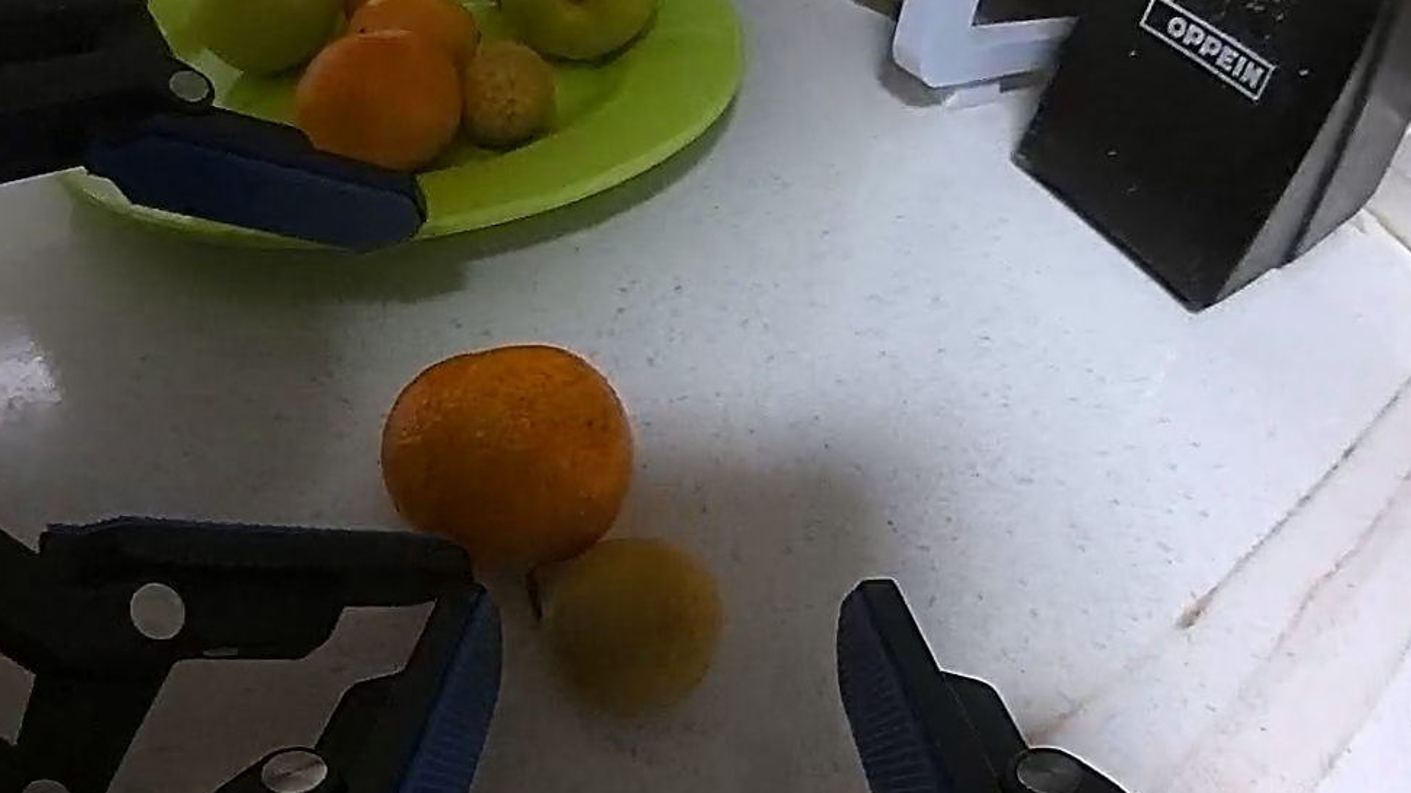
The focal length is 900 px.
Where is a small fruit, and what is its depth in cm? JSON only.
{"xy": [634, 624], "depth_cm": 12.6}
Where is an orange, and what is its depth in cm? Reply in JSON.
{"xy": [509, 454], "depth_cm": 13.1}
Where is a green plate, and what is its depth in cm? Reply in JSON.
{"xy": [656, 89], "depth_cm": 24.2}
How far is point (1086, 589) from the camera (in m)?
0.163
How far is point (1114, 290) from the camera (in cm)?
23.2
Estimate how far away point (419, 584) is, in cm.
11.8
